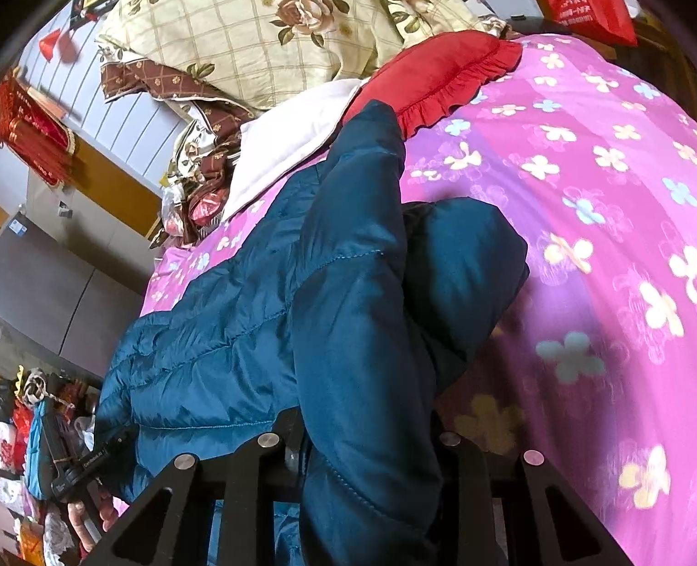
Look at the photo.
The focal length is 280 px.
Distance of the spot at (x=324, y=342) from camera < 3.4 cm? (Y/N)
N
